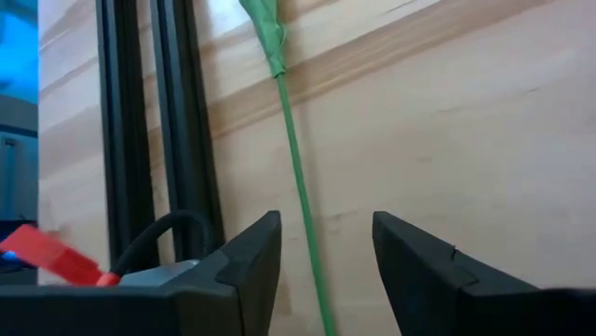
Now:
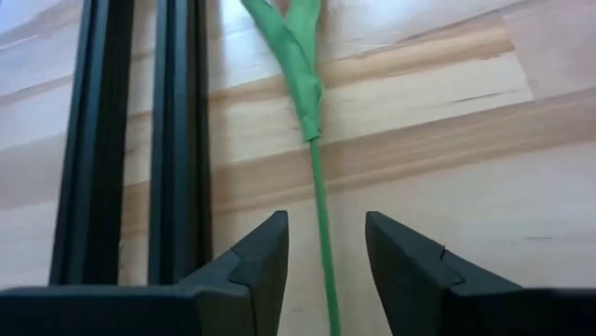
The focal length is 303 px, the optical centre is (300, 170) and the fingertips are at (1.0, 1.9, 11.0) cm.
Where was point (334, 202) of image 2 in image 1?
[302, 111]
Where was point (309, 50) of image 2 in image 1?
[270, 2]
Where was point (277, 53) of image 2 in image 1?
[246, 8]
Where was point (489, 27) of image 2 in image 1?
out of view
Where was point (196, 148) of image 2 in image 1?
[193, 91]
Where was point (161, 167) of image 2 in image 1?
[168, 115]
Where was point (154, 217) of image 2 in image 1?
[167, 153]
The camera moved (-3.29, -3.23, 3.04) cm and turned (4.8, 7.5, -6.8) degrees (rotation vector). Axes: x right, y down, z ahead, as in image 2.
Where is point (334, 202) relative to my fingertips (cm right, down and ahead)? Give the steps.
Same point in image 1: (302, 111)
Lens distortion: small
With the camera's turn undone = (302, 111) rotated by (-4.8, -7.5, 6.8) degrees = (268, 135)
Shift in y = 135 − 202 = -67 px
Pixels from centre = 135 − 170 = -35 px
Depth = (focal length × move down − pixels from centre × move ahead) ÷ shift = (303 × (-3.23) − (-35) × 3.04) ÷ (-67) = (-978.69 − (-106.4)) ÷ (-67) = -872.29 ÷ (-67) = 13.0 cm
Right of the camera = (x − centre x) × depth ÷ focal length = (334 − 300) × 13.0 ÷ 303 = 1.5 cm
Down from the camera = (y − centre y) × depth ÷ focal length = (202 − 170) × 13.0 ÷ 303 = 1.4 cm
Offset = (right, down, depth) − fingertips = (1.5, 1.4, 13.0) − (1.0, 1.9, 11.0) = (0.5, -0.5, 2.0) cm
Between the fingers? no
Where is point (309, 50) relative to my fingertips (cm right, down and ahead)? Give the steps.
Same point in image 1: (270, 2)
Lens distortion: small
With the camera's turn undone = (270, 2) rotated by (-4.8, -7.5, 6.8) degrees = (250, 27)
Shift in x = 250 − 309 = -59 px
Pixels from centre = 250 − 300 = -50 px
Depth = (focal length × move right − pixels from centre × move ahead) ÷ shift = (303 × (-3.29) − (-50) × 3.04) ÷ (-59) = (-996.87 − (-152)) ÷ (-59) = -844.87 ÷ (-59) = 14.3 cm
Right of the camera = (x − centre x) × depth ÷ focal length = (309 − 300) × 14.3 ÷ 303 = 0.4 cm
Down from the camera = (y − centre y) × depth ÷ focal length = (50 − 170) × 14.3 ÷ 303 = -5.7 cm
Offset = (right, down, depth) − fingertips = (0.4, -5.7, 14.3) − (1.0, 1.9, 11.0) = (-0.6, -7.6, 3.3) cm
Between the fingers? no
